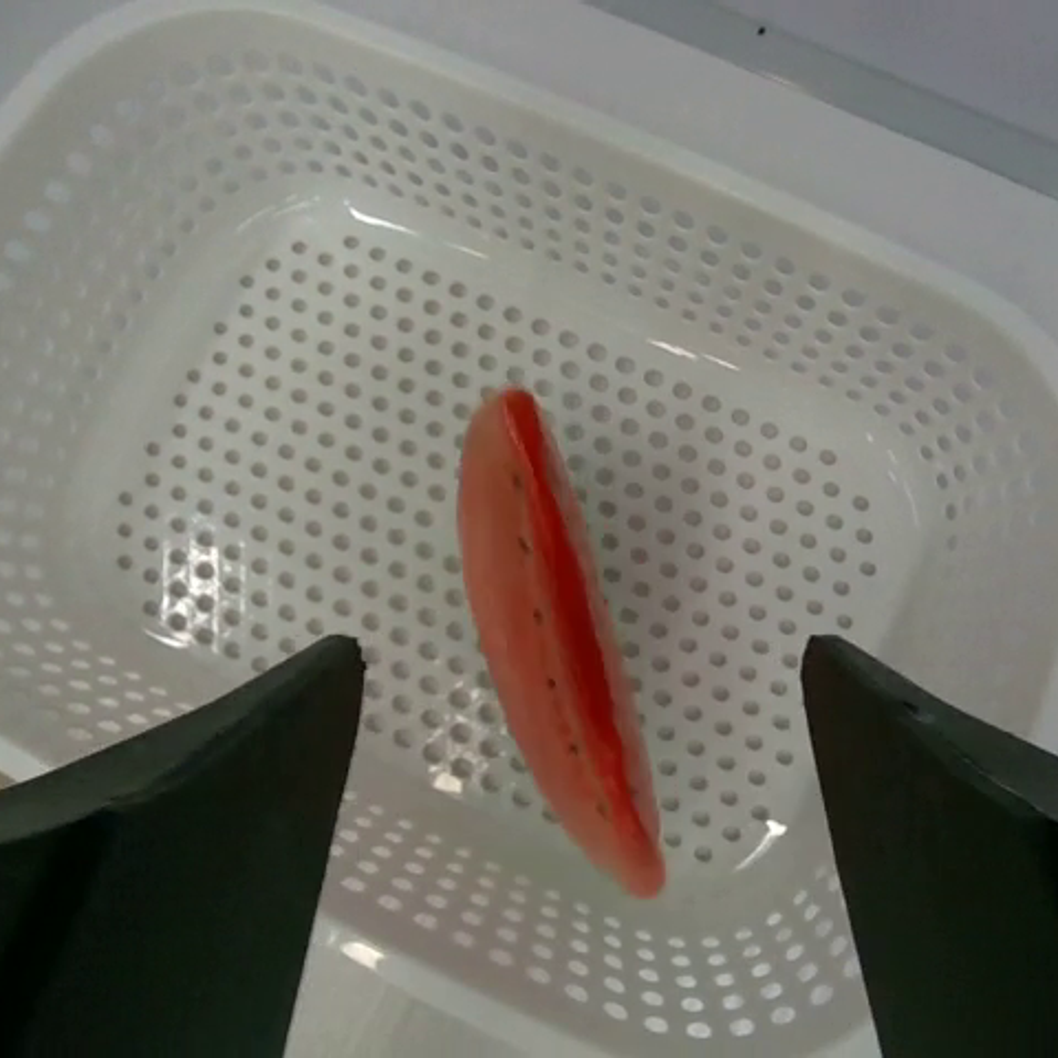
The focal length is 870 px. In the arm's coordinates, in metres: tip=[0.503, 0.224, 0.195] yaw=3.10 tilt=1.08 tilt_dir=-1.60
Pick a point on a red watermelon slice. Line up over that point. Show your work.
Red watermelon slice: pixel (547, 600)
Going straight down, the gripper lands at: (595, 686)
Error right in the picture ≈ -0.011 m
Error up in the picture ≈ 0.019 m
Picture right, in the arm's axes = (cos(yaw), sin(yaw)) = (cos(3.10), sin(3.10)) = (-0.999, 0.042)
Picture up, in the arm's axes = (-sin(yaw), cos(yaw)) = (-0.042, -0.999)
Move = error right · picture right + error up · picture up = -0.011 · (-0.999, 0.042) + 0.019 · (-0.042, -0.999) = (0.010, -0.019) m
New position = tip + move = (0.503, 0.224) + (0.010, -0.019) = (0.513, 0.205) m
Distance to move = √(0.010² + (-0.019)²) = 0.021 m
Lined up already (within 0.02 m)? 0.021 ≥ 0.02, so no
